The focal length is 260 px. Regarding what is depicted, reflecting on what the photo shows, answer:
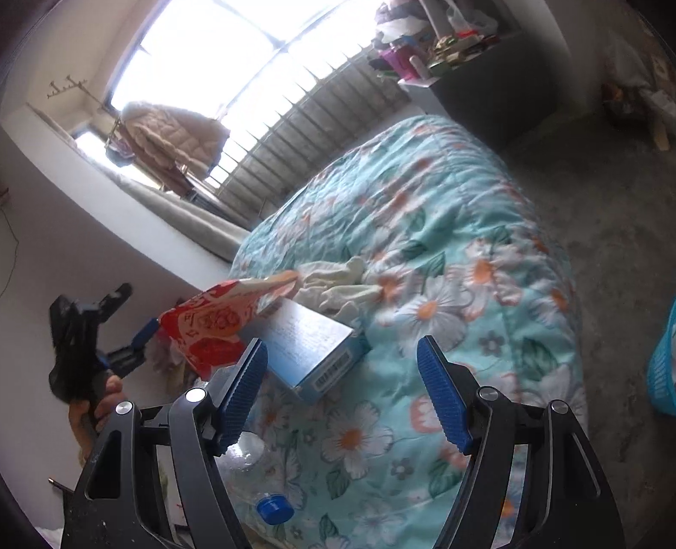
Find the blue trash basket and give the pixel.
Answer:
(664, 364)

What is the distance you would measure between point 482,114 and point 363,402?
3.332 ft

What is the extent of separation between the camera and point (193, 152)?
5.169 ft

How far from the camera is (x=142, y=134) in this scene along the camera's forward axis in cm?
129.8

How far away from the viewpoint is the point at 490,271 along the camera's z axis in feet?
0.527

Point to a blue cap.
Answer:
(274, 509)

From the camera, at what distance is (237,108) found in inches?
70.54

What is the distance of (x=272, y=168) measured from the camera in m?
2.230

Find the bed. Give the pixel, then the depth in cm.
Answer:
(456,235), 20.1 cm

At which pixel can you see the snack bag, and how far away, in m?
(212, 334), 0.256 m

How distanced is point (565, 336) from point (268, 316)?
0.854 feet

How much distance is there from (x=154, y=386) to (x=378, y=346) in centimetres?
168.1

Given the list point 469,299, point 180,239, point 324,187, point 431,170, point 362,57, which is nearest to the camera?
point 469,299

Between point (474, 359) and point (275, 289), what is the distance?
21.3 centimetres

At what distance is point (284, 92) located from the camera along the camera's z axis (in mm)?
1739

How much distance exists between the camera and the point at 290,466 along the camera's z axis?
0.648ft

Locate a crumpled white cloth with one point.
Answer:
(336, 282)

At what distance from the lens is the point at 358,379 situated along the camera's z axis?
0.660 feet

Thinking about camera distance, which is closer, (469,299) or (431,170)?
(469,299)

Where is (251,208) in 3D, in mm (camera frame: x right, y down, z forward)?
(-877, -672, 2525)

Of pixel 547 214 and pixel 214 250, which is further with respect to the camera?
pixel 214 250

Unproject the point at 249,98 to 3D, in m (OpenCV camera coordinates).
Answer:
(-0.741, -1.459, 1.747)

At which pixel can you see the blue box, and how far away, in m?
[313,351], 0.201 m
